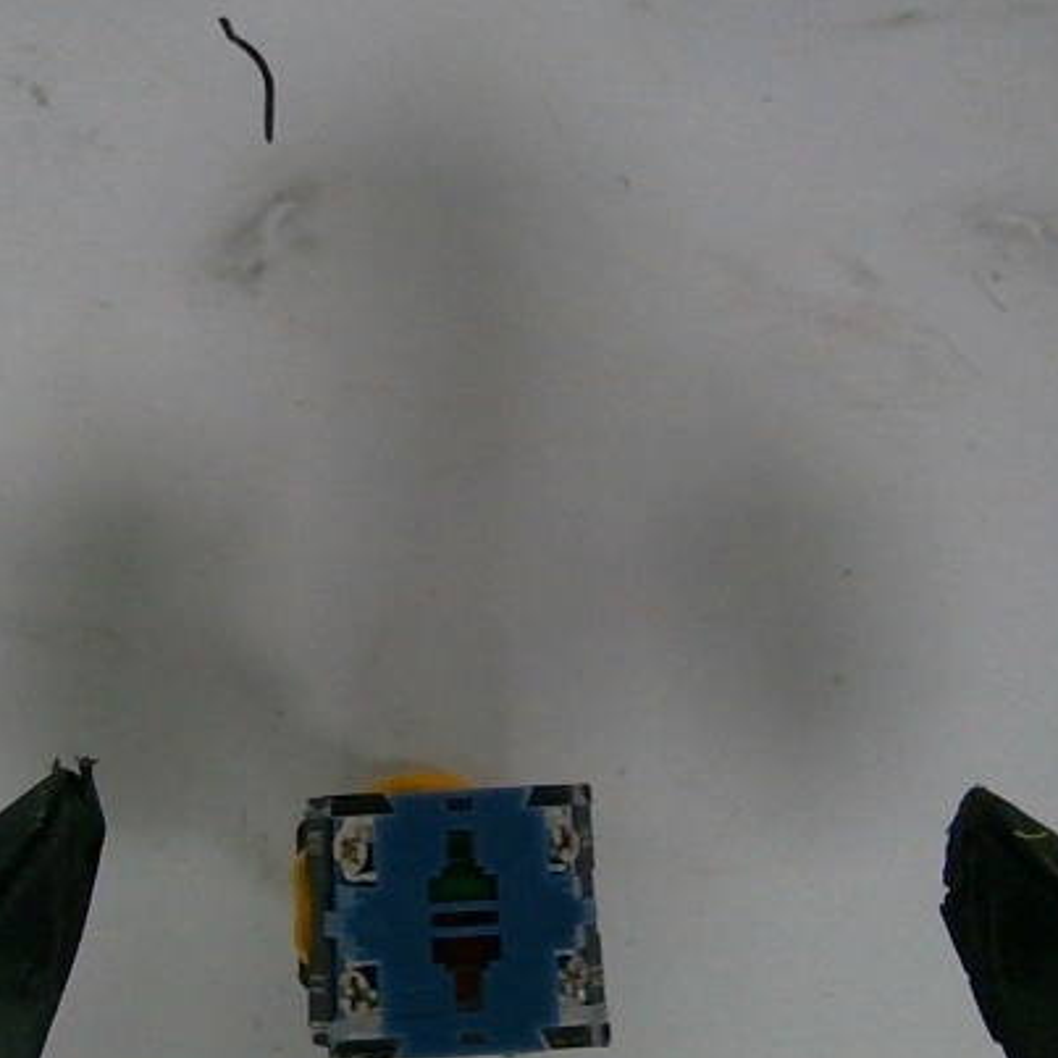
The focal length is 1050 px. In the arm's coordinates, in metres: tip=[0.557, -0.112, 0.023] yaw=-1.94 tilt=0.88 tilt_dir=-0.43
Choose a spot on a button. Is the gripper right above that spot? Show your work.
Button: pixel (463, 925)
Going straight down, the gripper lands at: (475, 807)
Error right in the picture: about -0.001 m
Error up in the picture: about -0.013 m
Picture right, in the arm's axes = (cos(yaw), sin(yaw)) = (cos(-1.94), sin(-1.94)) = (-0.361, -0.933)
Picture up, in the arm's axes = (-sin(yaw), cos(yaw)) = (0.933, -0.361)
Move = error right * picture right + error up * picture up = -0.001 * (-0.361, -0.933) + (-0.013) * (0.933, -0.361) = (-0.012, 0.006) m
Goal = tip + move = (0.557, -0.112) + (-0.012, 0.006) = (0.545, -0.106) m
Length of the move = sqrt((-0.012)^2 + 0.006^2) = 0.013 m
Lined up (within 0.02 m)? 0.013 < 0.02, so yes
